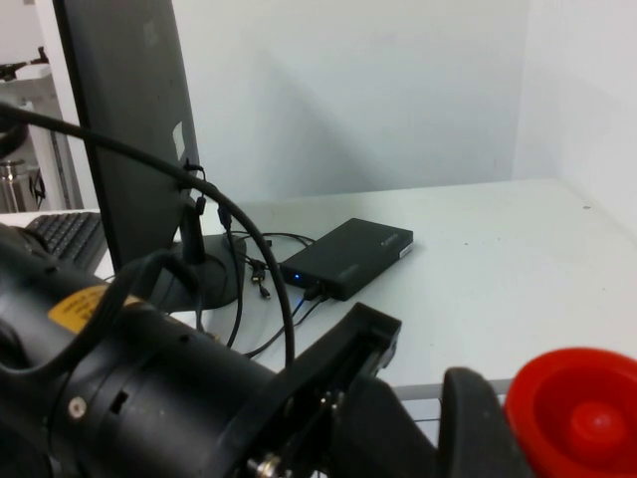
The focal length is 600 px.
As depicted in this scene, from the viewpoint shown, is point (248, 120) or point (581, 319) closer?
point (581, 319)

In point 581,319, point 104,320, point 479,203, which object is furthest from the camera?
point 479,203

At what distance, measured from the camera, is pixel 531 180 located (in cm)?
115.9

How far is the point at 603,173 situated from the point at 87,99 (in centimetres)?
79.3

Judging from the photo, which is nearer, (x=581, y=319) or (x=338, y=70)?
(x=581, y=319)

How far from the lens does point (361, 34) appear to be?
44.96 inches

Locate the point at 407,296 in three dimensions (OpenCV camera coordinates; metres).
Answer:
(0.132, 0.066, 0.821)

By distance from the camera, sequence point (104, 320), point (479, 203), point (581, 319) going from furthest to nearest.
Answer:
point (479, 203), point (581, 319), point (104, 320)

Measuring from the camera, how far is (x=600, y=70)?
93.3cm

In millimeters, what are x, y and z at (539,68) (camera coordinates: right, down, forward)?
(425, -334, 1127)

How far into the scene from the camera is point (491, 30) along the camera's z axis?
115.1 centimetres

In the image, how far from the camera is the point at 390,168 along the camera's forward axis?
50.26 inches

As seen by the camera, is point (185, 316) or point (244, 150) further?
point (244, 150)

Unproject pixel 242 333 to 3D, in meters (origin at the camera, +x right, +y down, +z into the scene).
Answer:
(-0.086, 0.107, 0.753)

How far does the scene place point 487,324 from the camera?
74.7 centimetres

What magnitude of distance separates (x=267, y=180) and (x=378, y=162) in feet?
0.786

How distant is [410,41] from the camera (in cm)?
115.2

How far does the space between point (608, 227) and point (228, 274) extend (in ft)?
1.961

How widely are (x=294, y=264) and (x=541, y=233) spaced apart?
408 mm

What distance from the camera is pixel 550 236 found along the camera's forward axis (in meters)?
0.946

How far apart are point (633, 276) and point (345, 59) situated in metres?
0.645

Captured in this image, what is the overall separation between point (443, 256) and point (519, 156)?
1.488ft

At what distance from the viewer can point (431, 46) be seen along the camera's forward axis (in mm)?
1159
